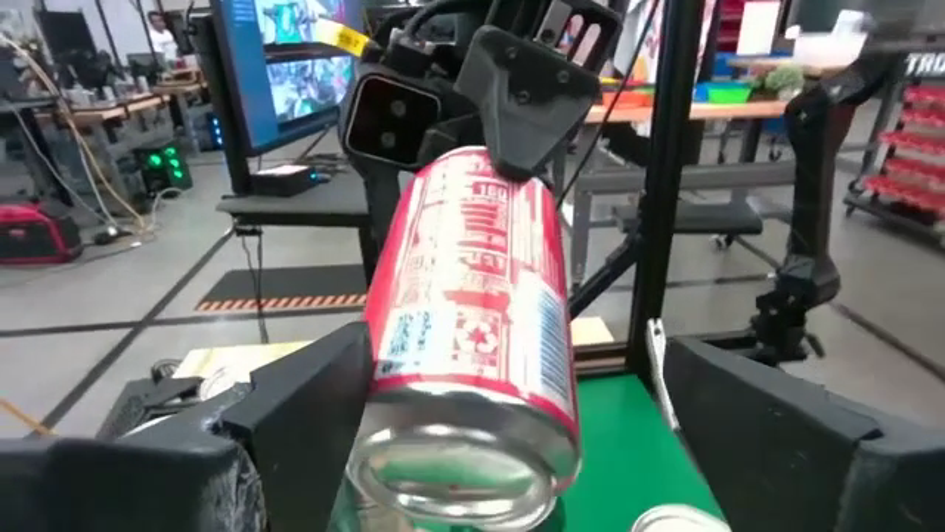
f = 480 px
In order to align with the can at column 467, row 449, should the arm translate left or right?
left

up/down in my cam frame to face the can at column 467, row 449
down

